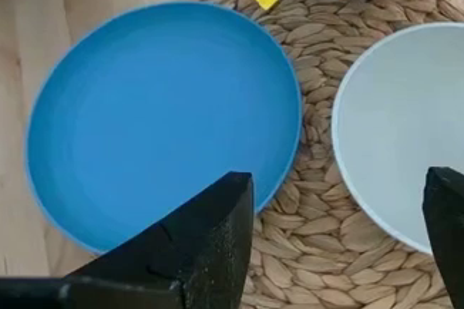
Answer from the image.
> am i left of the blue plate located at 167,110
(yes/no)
no
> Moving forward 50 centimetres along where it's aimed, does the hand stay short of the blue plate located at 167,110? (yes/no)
no
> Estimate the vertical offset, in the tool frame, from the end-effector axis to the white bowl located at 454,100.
down 5.6 centimetres
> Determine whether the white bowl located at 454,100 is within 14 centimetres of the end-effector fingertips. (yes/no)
no
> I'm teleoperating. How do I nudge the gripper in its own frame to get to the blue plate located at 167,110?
left 11.2 centimetres / down 7.5 centimetres / forward 23.2 centimetres
